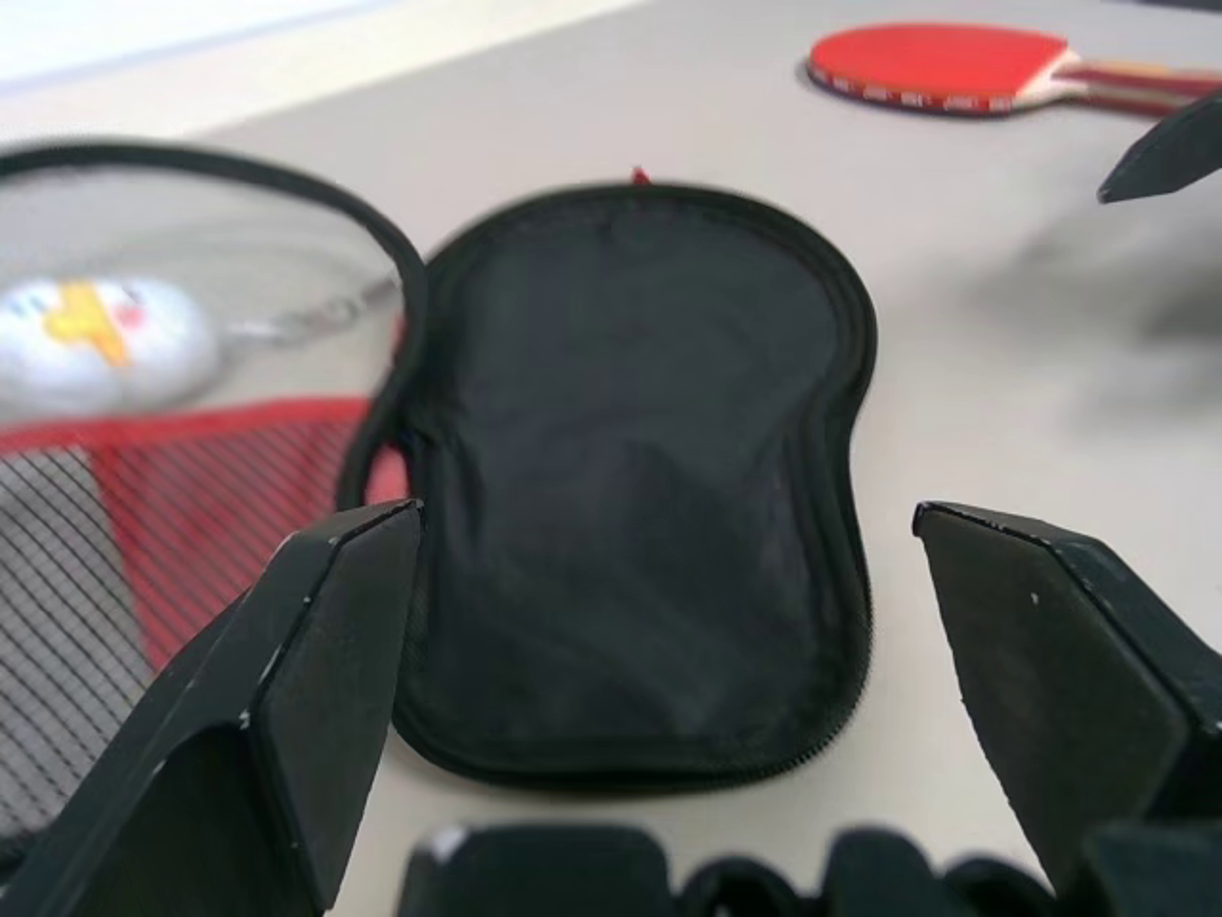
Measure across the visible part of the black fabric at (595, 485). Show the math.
Real size ≈ 12.2 cm
Endpoints: (412, 483), (849, 489)
Apparent size = √((849 − 412)² + (489 − 483)²) = 437 px
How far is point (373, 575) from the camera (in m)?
0.084
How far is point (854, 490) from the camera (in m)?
0.224
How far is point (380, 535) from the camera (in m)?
0.086
